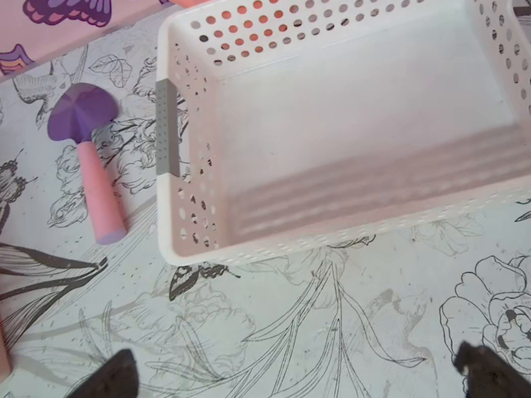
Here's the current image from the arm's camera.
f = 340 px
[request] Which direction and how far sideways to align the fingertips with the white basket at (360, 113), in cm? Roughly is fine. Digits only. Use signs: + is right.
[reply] +5
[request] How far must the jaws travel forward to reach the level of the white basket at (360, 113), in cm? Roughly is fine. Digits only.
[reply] 24
